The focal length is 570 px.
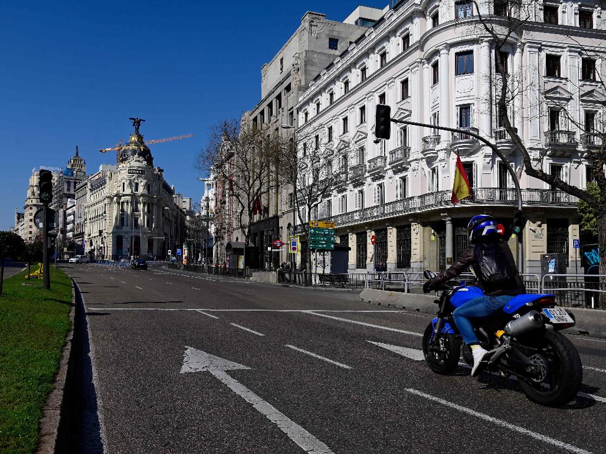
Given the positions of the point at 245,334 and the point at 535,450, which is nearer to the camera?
the point at 535,450

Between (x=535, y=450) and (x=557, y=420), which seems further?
(x=557, y=420)

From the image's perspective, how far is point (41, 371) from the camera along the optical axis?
5825mm

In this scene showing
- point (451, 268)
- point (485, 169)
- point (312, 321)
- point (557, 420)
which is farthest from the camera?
point (485, 169)

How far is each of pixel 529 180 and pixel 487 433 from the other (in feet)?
107

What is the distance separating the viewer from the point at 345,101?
48.2 meters

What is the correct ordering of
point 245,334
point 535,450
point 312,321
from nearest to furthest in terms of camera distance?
point 535,450
point 245,334
point 312,321

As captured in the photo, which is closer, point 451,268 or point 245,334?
point 451,268

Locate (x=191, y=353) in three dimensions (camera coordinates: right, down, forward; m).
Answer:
(-1.59, 1.80, 8.19)

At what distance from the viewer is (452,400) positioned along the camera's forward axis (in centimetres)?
538

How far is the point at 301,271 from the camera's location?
41.0m

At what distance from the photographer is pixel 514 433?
4.35 m

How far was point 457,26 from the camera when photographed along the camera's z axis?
34.2m

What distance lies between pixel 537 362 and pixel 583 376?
6.51ft

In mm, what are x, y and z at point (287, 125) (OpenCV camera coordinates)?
(-1581, -10532, 59466)

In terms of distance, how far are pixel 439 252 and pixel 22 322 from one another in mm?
29870

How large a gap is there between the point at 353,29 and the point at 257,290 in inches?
1689

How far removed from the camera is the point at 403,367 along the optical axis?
23.2ft

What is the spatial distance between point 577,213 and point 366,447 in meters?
34.7

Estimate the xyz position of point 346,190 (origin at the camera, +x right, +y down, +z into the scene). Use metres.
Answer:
(3.79, -3.20, 49.34)

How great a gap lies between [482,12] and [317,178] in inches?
634

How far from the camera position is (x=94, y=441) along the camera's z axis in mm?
4414

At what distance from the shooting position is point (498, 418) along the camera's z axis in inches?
186
